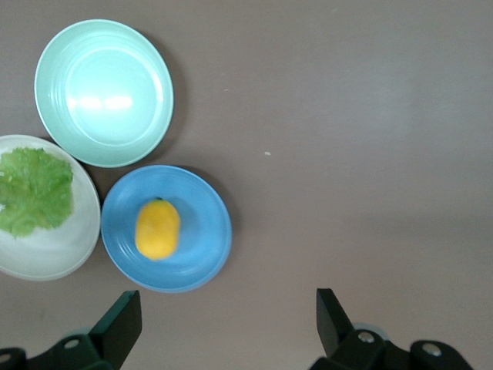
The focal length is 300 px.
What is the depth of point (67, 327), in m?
0.518
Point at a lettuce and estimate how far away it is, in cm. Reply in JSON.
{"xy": [32, 191], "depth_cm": 41.9}
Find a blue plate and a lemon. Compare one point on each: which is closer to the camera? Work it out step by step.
Blue plate: pixel (208, 231), depth: about 45.3 cm
Lemon: pixel (157, 229), depth: about 40.6 cm
Compare the depths: 40.6 < 45.3
Answer: lemon
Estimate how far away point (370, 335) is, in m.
0.104
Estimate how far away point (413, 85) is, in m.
0.404
